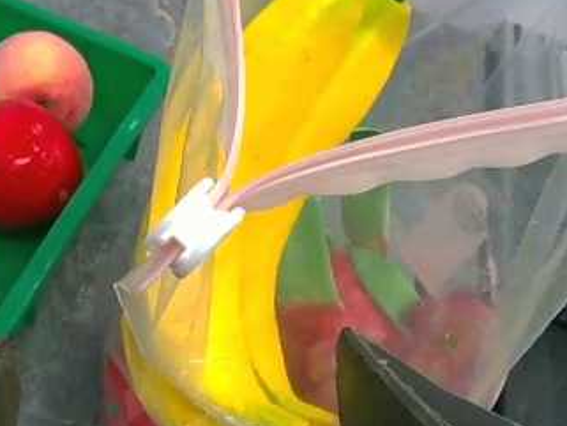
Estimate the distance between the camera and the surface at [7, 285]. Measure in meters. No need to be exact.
0.38
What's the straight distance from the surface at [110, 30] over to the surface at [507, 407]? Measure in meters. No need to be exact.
0.41
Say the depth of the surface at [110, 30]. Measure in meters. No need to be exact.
0.57
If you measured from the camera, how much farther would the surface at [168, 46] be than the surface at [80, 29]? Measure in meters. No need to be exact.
0.12
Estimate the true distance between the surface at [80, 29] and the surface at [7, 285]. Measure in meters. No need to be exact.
0.18
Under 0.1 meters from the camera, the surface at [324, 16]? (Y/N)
N.
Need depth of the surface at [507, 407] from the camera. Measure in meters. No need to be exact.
0.45
